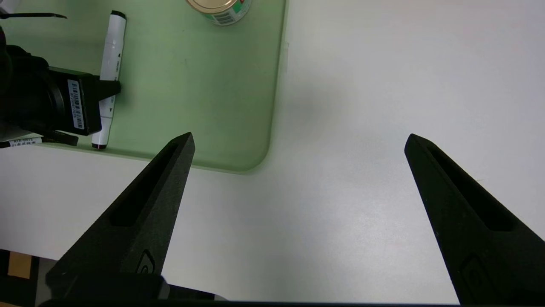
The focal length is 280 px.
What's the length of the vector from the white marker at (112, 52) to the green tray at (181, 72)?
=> ~8.4 centimeters
